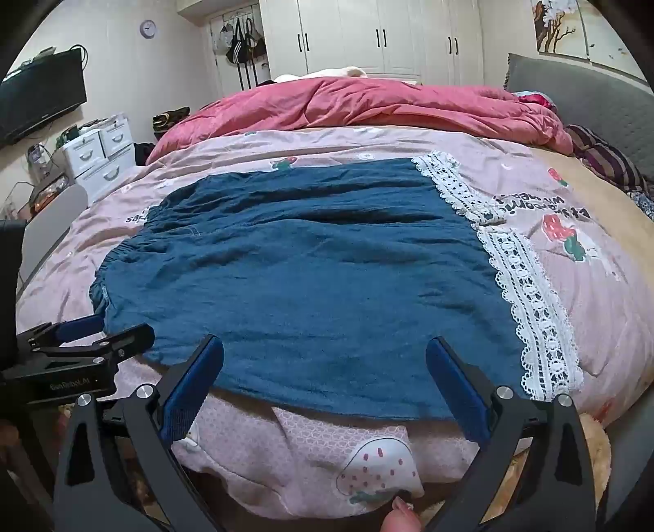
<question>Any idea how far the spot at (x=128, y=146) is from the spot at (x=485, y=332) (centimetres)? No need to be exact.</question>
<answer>Roughly 191 centimetres.</answer>
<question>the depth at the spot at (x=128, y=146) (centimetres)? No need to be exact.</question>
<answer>It's 112 centimetres away.</answer>
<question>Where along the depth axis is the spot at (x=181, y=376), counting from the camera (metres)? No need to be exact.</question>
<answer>Roughly 0.07 metres from the viewpoint.</answer>
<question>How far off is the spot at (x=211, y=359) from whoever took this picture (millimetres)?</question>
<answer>95 millimetres, roughly.</answer>
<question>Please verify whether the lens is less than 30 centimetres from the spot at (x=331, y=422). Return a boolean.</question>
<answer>True</answer>
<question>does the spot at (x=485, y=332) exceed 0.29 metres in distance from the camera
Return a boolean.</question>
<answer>False</answer>
